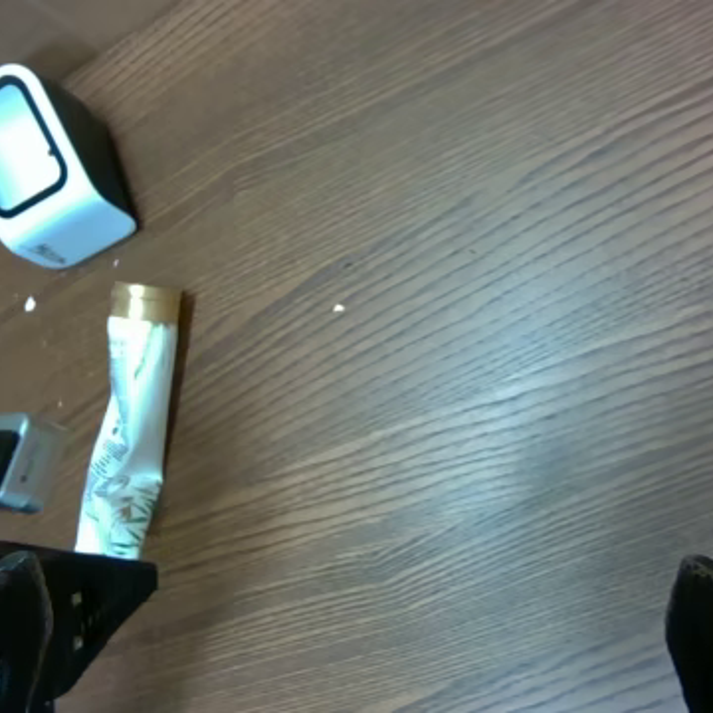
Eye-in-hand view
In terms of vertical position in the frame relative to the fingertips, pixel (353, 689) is further down.
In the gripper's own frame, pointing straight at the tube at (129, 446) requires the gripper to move down.
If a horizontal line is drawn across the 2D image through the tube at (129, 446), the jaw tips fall below it.
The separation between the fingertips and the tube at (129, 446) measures 39 cm.
